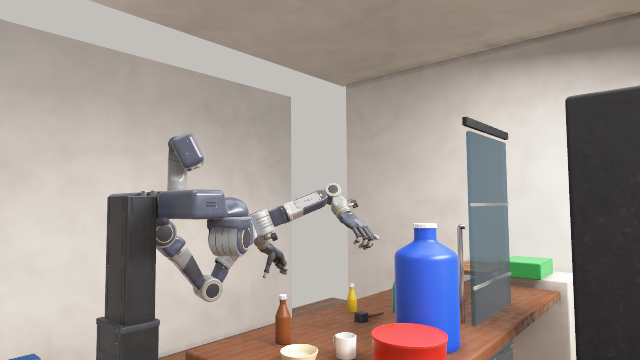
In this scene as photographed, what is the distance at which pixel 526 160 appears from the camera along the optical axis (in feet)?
10.926

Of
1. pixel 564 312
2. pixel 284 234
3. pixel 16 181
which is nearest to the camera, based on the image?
pixel 564 312

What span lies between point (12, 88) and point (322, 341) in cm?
287.5

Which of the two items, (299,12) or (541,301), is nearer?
(541,301)

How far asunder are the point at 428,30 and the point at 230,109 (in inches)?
88.05

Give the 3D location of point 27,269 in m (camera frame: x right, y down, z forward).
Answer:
(-2.122, 0.649, 3.011)

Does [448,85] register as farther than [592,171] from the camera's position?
Yes

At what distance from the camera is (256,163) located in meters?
4.693

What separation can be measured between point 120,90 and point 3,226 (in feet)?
4.516

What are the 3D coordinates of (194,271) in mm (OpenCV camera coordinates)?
(-469, 342, 1552)

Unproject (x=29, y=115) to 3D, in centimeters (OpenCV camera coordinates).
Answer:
(-214.4, -47.6, 306.2)

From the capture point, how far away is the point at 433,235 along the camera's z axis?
1.715 meters

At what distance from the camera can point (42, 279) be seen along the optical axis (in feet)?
10.100

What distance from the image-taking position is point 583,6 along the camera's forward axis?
110.03 inches

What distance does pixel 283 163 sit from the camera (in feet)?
16.451

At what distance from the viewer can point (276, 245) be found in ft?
15.971

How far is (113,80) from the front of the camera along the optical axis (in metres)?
3.534

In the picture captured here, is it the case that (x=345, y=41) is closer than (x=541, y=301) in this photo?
No

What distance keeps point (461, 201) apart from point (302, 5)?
2126mm

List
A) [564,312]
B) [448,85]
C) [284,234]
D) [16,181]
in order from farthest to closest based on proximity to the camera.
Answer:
[284,234]
[448,85]
[16,181]
[564,312]

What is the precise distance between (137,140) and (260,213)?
8.646ft

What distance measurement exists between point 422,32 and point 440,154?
3.729 feet

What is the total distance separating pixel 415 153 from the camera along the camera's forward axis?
13.053 feet
